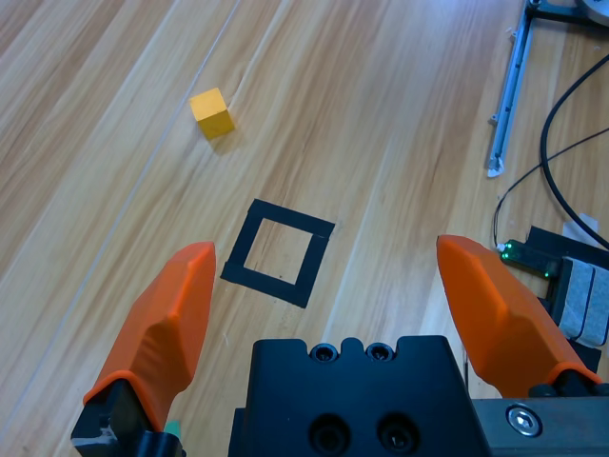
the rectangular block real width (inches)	1.5
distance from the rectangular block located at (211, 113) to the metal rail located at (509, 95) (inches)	14.2
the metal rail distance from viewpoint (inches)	17.7
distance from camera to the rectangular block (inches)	17.7
